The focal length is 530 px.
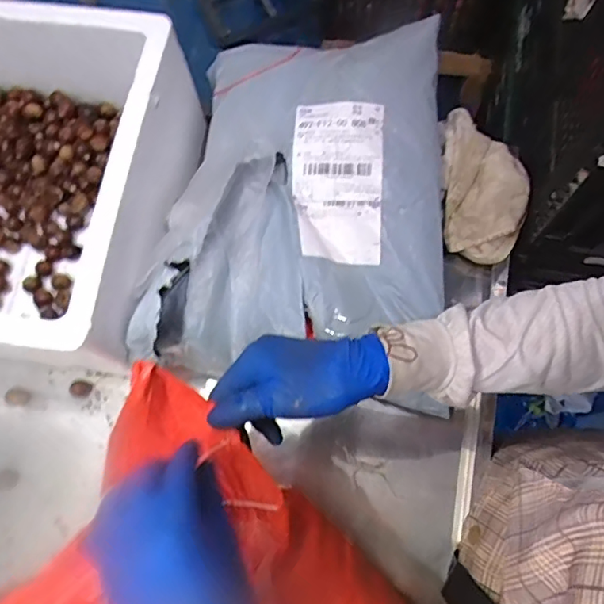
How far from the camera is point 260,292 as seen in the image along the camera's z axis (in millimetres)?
563

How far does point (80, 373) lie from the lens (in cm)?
62.7

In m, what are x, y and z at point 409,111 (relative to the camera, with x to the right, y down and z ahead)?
(0.117, -0.207, 0.576)

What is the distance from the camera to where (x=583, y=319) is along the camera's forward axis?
388 millimetres

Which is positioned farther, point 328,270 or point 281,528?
point 328,270

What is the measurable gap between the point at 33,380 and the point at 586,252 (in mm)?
655

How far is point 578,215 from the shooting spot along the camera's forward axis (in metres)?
0.539

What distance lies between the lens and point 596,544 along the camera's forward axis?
26.8 cm

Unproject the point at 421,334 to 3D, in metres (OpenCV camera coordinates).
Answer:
(0.087, 0.023, 0.390)

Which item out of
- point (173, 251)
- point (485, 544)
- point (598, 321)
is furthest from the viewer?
point (173, 251)

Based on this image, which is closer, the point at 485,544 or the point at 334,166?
the point at 485,544

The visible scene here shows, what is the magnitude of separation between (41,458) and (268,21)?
1.354m

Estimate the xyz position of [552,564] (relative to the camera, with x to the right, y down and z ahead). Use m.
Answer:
(0.140, 0.147, 0.299)

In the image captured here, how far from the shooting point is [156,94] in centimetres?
52.7

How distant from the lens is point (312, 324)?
21.77 inches

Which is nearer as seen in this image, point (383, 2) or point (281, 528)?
point (281, 528)

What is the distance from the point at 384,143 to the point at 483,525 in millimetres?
383

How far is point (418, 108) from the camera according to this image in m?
0.585

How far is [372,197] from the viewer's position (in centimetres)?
56.1

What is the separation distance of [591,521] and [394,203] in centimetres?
37.1

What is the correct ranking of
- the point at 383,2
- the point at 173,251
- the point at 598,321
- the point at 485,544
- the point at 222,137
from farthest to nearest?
the point at 383,2
the point at 222,137
the point at 173,251
the point at 485,544
the point at 598,321

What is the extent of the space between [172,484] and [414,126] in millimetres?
443

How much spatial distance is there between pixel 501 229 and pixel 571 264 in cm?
10.0
